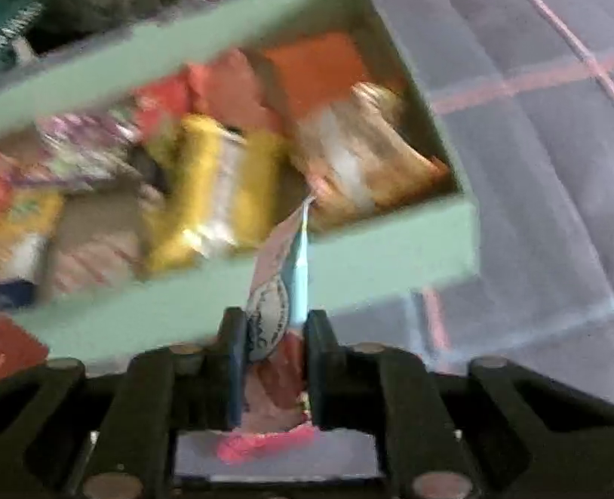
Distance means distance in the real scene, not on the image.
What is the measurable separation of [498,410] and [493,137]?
271 millimetres

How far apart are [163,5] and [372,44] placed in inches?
28.46

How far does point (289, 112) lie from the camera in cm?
37.1

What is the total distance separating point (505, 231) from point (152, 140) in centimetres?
23.3

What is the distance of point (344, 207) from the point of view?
0.26m

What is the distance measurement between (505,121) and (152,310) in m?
0.23

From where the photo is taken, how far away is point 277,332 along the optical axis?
121 mm

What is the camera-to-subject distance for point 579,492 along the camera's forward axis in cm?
5.4

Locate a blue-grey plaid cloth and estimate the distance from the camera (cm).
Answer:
[592,172], 28.3 cm

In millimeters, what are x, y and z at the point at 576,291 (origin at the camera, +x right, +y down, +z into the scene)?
(129, 22, 247)

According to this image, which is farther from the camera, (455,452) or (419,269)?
(419,269)

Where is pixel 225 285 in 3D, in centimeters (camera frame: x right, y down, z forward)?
(-3.6, 1.6, 25.0)

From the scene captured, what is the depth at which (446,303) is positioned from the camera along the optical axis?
0.27m

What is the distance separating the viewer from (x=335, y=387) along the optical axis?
95mm

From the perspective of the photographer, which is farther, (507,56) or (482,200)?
(507,56)

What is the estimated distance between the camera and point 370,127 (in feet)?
0.87

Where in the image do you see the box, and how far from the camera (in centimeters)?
(373,252), 24.4 centimeters

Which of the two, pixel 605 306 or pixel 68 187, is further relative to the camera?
pixel 68 187

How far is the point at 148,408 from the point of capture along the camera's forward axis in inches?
2.93
